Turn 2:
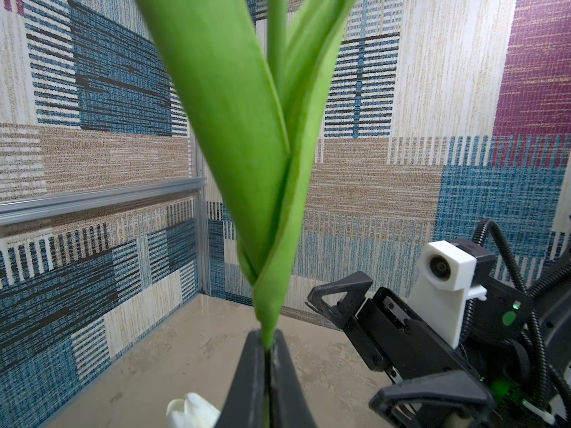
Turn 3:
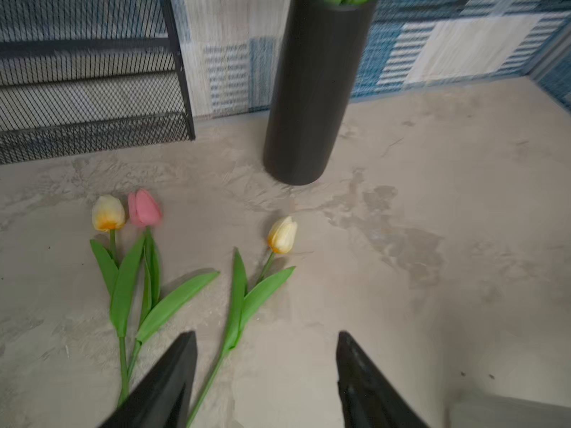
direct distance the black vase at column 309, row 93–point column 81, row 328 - 0.335 metres
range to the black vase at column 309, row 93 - 0.241 metres
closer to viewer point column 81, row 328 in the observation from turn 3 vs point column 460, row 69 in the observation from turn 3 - point column 81, row 328 in the observation from turn 3
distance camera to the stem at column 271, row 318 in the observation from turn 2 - 0.081 metres
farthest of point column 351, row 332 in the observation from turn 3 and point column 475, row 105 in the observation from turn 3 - point column 475, row 105 in the observation from turn 3
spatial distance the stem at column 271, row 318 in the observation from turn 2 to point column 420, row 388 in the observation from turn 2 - 0.159 metres
